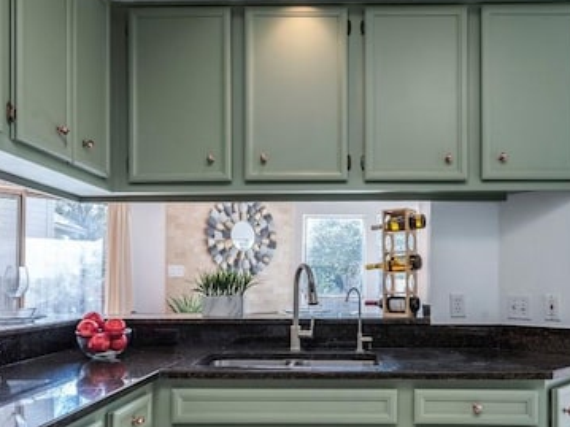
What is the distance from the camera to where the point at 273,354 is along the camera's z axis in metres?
2.26

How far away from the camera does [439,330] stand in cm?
234

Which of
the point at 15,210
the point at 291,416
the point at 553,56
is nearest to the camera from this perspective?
the point at 291,416

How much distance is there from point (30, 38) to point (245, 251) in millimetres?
4384

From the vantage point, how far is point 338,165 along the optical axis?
215cm

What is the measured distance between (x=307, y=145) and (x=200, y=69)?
54 cm

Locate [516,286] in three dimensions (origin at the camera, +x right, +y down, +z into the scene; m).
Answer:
(1.08, 0.34, 2.32)

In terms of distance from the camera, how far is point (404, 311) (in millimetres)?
2441

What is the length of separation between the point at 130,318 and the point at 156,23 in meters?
1.32

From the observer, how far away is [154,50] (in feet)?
7.37

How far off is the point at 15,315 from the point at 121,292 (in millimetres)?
3398

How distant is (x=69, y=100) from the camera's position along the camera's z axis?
74.2 inches

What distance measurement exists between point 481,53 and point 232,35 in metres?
1.03

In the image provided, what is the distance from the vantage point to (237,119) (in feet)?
7.22

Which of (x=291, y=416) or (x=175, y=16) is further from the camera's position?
(x=175, y=16)

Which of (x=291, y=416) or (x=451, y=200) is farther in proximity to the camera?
(x=451, y=200)

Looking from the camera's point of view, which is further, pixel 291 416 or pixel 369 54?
pixel 369 54

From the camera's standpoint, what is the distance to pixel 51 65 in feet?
5.85

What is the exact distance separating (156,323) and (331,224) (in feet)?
12.6

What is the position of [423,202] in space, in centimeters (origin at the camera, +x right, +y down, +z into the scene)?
(69, -5, 256)

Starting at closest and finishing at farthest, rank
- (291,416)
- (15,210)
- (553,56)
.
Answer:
(291,416) < (553,56) < (15,210)

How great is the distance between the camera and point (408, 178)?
6.96 ft

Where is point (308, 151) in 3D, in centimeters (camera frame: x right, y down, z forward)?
(10, -25, 217)
